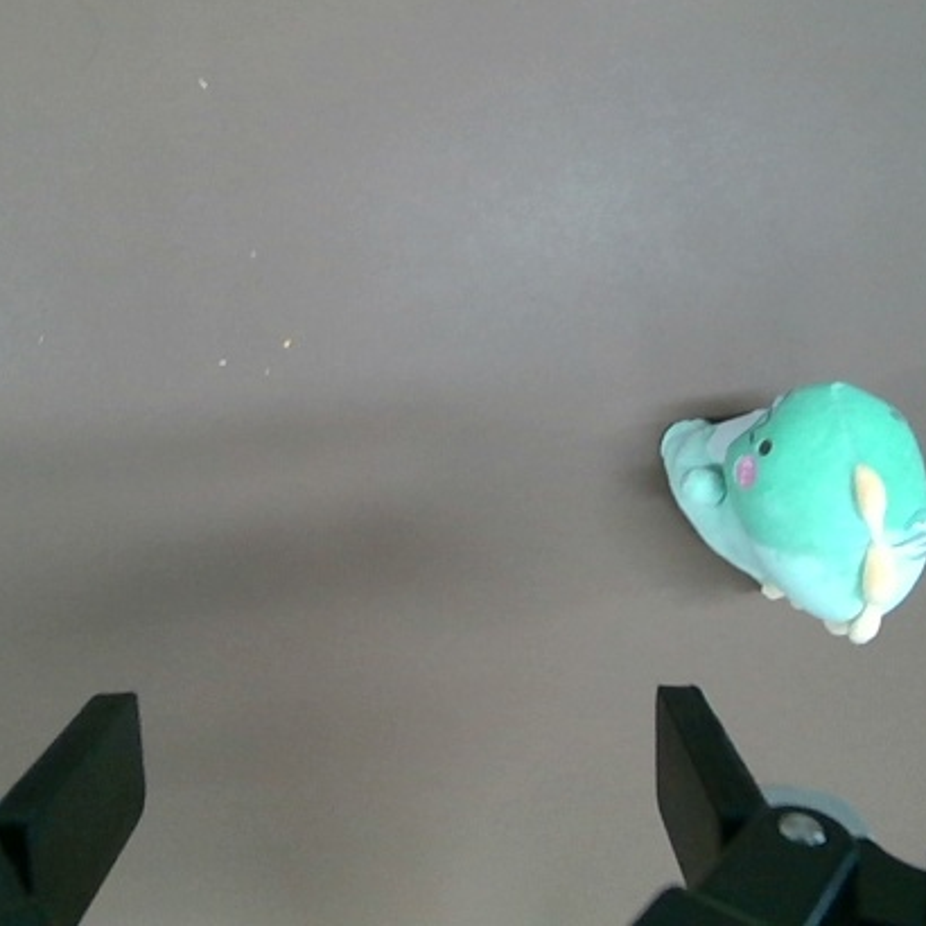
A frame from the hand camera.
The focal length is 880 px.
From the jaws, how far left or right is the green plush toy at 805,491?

right 179 mm

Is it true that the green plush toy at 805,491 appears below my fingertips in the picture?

no

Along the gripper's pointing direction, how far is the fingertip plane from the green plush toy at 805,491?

250 mm

